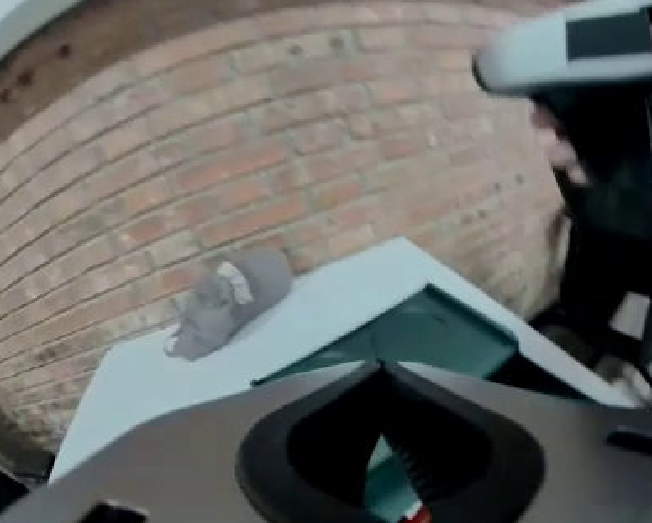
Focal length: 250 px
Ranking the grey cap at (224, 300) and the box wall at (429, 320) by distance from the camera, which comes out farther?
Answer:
the grey cap
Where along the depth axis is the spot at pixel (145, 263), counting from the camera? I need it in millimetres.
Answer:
511 mm
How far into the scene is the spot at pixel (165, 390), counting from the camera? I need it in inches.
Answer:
16.3 in
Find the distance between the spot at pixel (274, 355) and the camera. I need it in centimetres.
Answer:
41.8 cm
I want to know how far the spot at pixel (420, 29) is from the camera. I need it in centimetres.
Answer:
40.5 cm
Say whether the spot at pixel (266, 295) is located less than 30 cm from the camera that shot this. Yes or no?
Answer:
no
